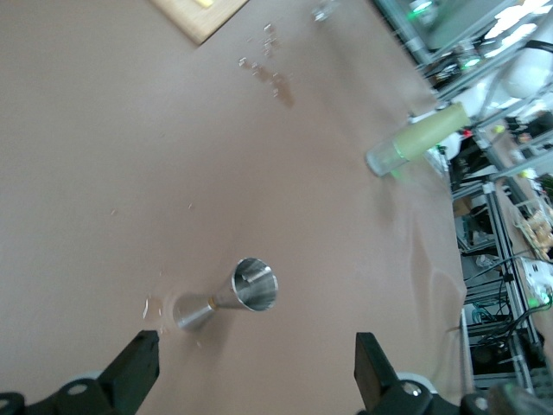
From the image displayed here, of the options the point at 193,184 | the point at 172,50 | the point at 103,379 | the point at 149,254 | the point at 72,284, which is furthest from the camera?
the point at 172,50

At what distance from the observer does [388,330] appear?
60.2 centimetres

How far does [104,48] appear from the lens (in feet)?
1.39

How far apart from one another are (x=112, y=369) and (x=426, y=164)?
47.38 inches

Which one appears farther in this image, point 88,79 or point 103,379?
point 88,79

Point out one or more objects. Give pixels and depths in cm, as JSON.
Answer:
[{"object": "upright metal jigger", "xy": [231, 303], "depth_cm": 29.5}]

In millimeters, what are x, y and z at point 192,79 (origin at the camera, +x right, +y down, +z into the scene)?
(-134, -201, 512)

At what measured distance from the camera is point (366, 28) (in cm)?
133.1

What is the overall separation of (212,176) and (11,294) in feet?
0.85

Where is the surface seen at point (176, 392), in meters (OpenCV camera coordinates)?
(-0.099, 0.175, 0.319)

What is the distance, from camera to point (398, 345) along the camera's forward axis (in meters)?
0.60

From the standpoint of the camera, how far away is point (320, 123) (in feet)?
2.42

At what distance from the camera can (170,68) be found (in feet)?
1.60

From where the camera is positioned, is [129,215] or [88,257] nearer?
[88,257]

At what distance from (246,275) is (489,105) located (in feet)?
3.69

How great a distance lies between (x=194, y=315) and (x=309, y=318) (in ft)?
0.61

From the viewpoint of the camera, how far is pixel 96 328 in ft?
0.97

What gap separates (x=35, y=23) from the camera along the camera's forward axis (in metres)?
0.37
